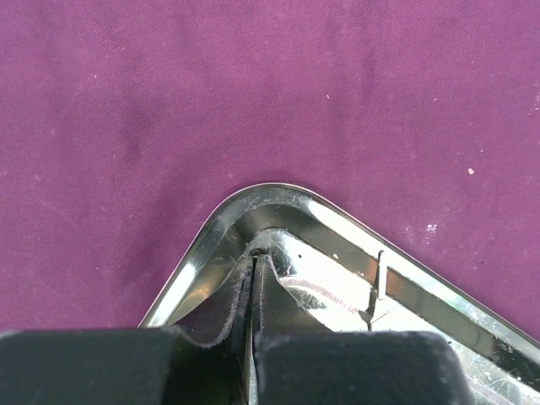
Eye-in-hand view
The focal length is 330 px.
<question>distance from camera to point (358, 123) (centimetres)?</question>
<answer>The camera sees point (358, 123) at a depth of 13.9 centimetres.</answer>
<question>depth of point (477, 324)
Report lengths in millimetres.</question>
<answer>The distance from the camera to point (477, 324) is 161 millimetres.</answer>
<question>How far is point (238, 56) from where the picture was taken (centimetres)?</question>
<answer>Looking through the camera, point (238, 56) is about 13.1 centimetres away.</answer>
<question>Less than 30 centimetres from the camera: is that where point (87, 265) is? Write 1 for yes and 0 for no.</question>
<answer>1</answer>
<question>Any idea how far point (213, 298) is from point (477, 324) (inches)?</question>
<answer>distance from point (213, 298) to point (477, 324) is roughly 5.4 inches</answer>
